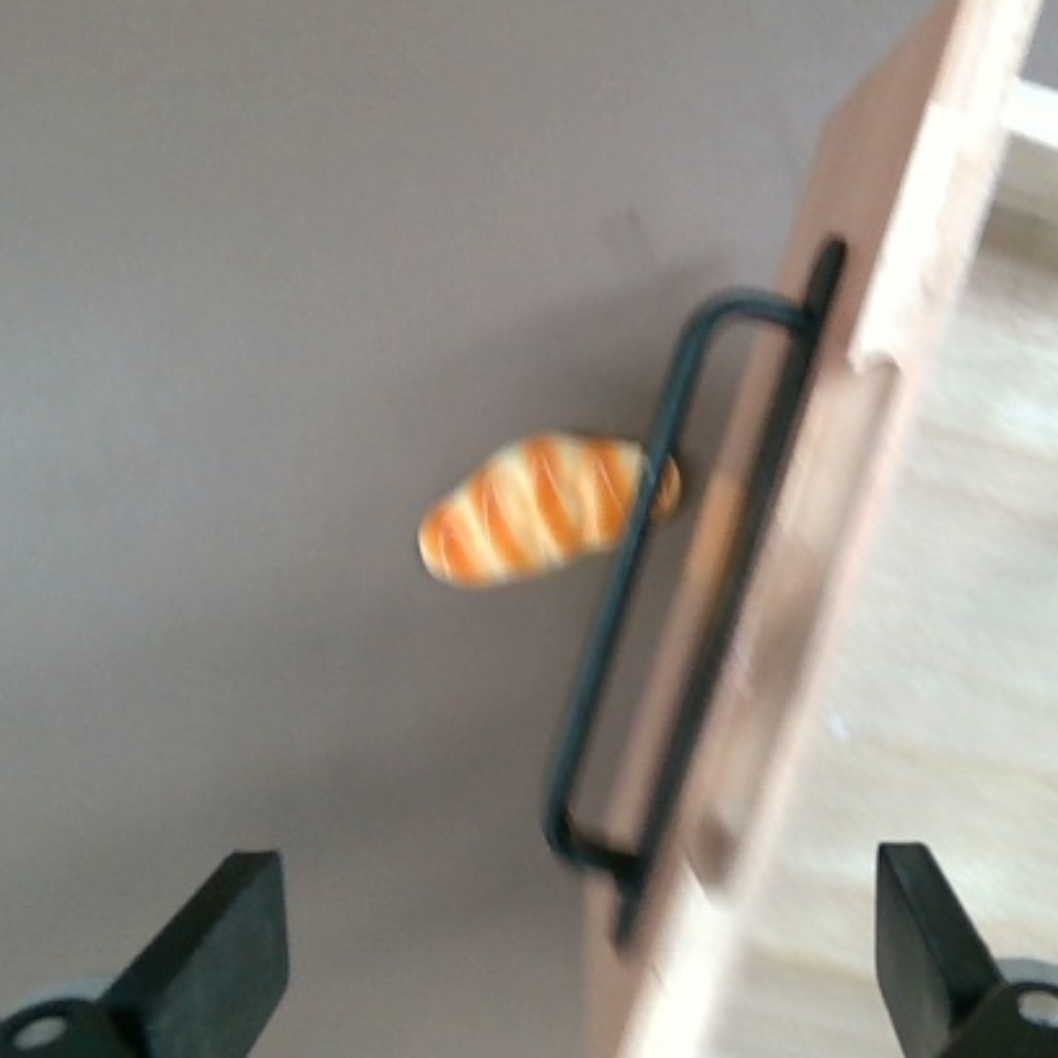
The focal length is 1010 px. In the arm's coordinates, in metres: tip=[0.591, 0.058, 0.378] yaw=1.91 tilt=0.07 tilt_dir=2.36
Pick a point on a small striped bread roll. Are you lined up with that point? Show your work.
Small striped bread roll: pixel (545, 504)
Going straight down, the gripper lands at: (578, 509)
Error right in the image ≈ -0.015 m
Error up in the image ≈ 0.003 m
Image right, in the arm's axes = (cos(yaw), sin(yaw)) = (cos(1.91), sin(1.91)) = (-0.333, 0.943)
Image up, in the arm's axes = (-sin(yaw), cos(yaw)) = (-0.943, -0.333)
Move = error right * image right + error up * image up = -0.015 * (-0.333, 0.943) + 0.003 * (-0.943, -0.333) = (0.002, -0.015) m
Target = tip + move = (0.591, 0.058) + (0.002, -0.015) = (0.593, 0.043) m
Distance to move = sqrt(0.002^2 + (-0.015)^2) = 0.015 m
Lined up (within 0.02 m)? 0.015 < 0.02, so yes
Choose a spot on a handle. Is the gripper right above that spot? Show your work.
Handle: pixel (592, 854)
Going straight down, the gripper lands at: (578, 509)
Error right in the image ≈ 0.003 m
Error up in the image ≈ -0.070 m
Image right, in the arm's axes = (cos(yaw), sin(yaw)) = (cos(1.91), sin(1.91)) = (-0.333, 0.943)
Image up, in the arm's axes = (-sin(yaw), cos(yaw)) = (-0.943, -0.333)
Move = error right * image right + error up * image up = 0.003 * (-0.333, 0.943) + (-0.070) * (-0.943, -0.333) = (0.065, 0.026) m
Target = tip + move = (0.591, 0.058) + (0.065, 0.026) = (0.656, 0.084) m
Distance to move = sqrt(0.065^2 + 0.026^2) = 0.070 m
Lined up (within 0.02 m)? 0.070 >= 0.02, so no
